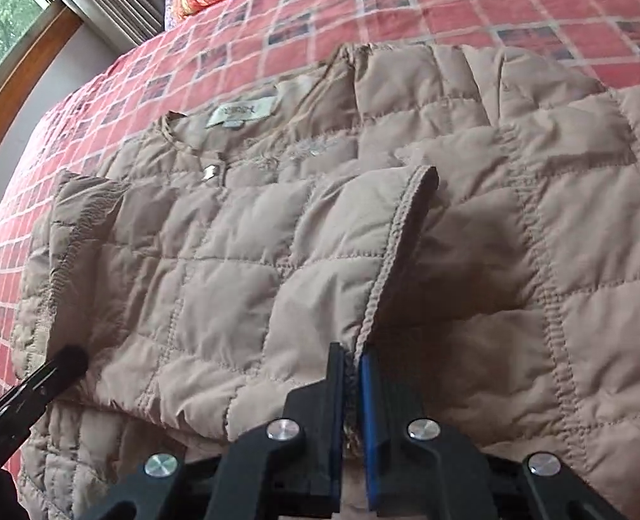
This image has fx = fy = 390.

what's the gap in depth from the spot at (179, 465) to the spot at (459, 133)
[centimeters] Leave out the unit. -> 13.1
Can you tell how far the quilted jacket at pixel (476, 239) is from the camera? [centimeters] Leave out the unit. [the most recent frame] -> 16.0
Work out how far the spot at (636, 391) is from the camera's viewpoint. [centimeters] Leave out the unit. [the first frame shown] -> 10.5
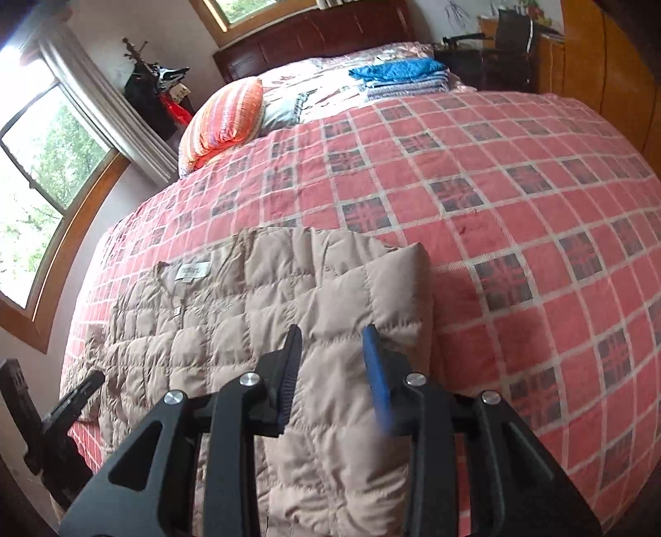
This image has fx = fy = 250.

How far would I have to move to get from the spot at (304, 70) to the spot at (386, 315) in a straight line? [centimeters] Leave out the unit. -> 203.1
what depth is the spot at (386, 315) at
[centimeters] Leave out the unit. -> 15.1
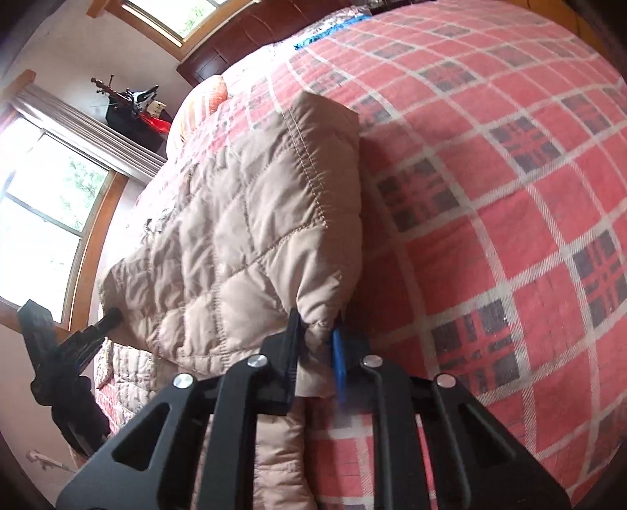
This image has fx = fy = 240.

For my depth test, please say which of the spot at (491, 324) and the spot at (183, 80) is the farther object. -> spot at (183, 80)
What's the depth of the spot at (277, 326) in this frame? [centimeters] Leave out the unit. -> 13.6
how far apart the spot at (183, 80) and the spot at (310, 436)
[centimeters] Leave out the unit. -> 292.8
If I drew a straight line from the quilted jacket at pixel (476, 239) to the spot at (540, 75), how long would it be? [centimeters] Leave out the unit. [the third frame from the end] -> 13.1
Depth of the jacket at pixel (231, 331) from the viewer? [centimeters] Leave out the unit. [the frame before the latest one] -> 23.3
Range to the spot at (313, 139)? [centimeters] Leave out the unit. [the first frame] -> 24.5
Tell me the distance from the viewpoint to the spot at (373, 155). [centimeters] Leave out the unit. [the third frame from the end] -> 21.7
